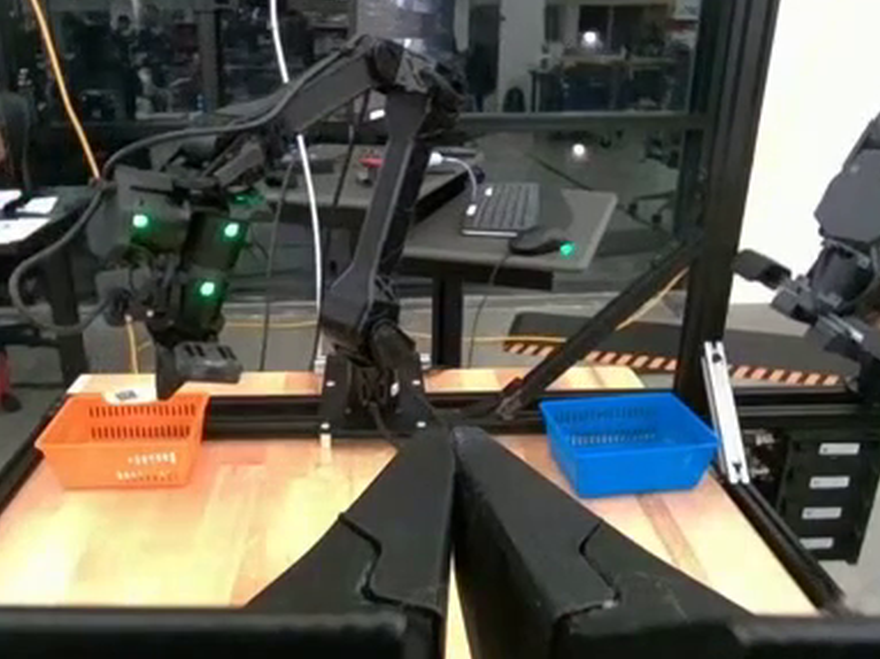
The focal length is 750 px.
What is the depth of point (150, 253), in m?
0.614
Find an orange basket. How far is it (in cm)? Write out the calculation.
Position in the image: (113, 446)
Opposite edges: (37, 443), (200, 440)
Span in pixels = √((200 - 37)² + (443 - 440)²) = 163 px
Physical span ≈ 15.8 cm
Depth = focal length × physical span / span in pixels = 750 × 15.8 / 163 = 72.7 cm
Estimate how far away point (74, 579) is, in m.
0.611
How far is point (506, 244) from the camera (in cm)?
130.3
